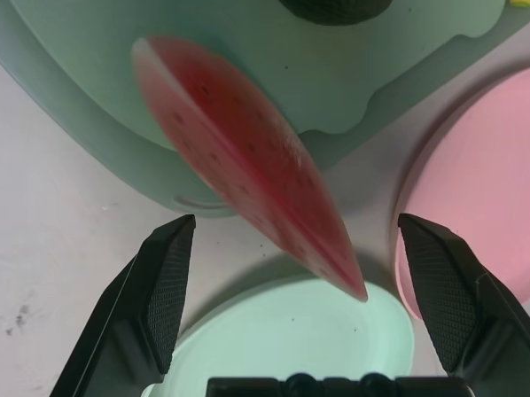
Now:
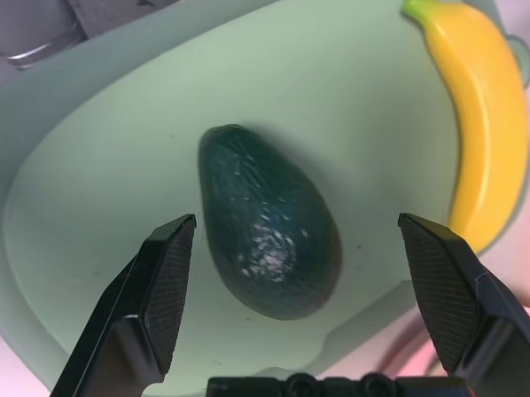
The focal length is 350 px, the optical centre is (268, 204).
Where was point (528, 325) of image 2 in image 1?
on the gripper
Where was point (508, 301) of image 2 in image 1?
on the gripper
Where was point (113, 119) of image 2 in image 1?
out of view
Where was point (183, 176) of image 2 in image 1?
out of view
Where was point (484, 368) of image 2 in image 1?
on the gripper
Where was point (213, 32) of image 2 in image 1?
out of view
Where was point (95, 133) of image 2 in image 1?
out of view
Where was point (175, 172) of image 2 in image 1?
out of view
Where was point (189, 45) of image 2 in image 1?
out of view
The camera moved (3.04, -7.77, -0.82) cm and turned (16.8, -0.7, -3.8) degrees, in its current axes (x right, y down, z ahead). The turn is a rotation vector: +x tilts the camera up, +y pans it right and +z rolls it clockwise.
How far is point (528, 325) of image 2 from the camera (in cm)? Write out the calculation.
Match in image 1: it moves with the camera, so can't triangulate
Depth ≈ 7.0 cm
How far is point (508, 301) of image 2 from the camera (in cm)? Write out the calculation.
Match in image 1: it moves with the camera, so can't triangulate
Depth ≈ 7.6 cm
